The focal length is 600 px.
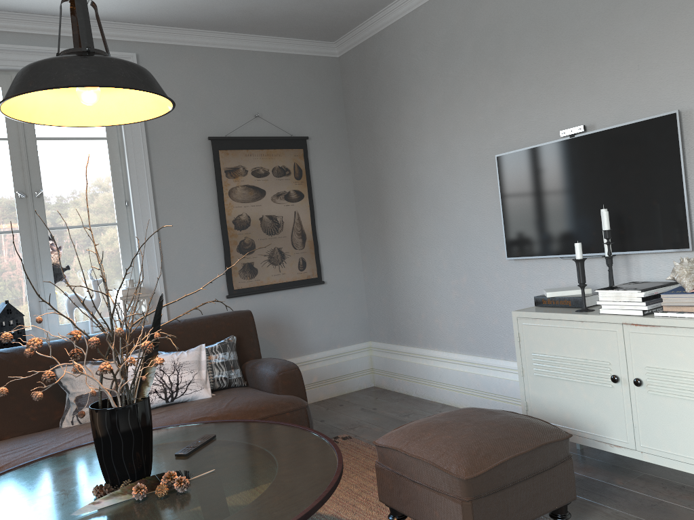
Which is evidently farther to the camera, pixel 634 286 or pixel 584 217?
pixel 584 217

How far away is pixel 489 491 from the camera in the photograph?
195 centimetres

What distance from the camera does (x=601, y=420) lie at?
2494mm

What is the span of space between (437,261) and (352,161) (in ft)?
4.04

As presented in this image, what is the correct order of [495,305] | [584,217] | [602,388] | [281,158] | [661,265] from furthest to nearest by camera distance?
[281,158]
[495,305]
[584,217]
[661,265]
[602,388]

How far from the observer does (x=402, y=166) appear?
14.0 ft

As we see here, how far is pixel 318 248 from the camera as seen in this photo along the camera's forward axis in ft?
15.1

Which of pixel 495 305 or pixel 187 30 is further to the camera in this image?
pixel 187 30

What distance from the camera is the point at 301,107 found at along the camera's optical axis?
4617mm

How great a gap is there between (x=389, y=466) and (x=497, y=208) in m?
1.83

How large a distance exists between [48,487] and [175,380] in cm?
115

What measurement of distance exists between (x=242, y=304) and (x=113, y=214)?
3.48ft

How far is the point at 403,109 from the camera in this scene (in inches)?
165

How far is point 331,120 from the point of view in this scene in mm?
4758

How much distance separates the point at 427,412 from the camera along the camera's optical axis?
3.94 meters

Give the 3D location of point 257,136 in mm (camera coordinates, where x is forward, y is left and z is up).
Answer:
(4416, 660, 880)

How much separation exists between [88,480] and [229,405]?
1.02 m

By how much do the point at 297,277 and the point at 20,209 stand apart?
73.7 inches

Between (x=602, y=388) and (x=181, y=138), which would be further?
(x=181, y=138)

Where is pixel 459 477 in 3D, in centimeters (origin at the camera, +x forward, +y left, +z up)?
(192, -36, -71)

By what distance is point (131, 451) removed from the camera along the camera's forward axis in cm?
181

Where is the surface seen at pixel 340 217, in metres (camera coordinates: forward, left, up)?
(4.76, 0.05, 0.30)

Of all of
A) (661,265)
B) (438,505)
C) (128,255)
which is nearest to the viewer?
(438,505)
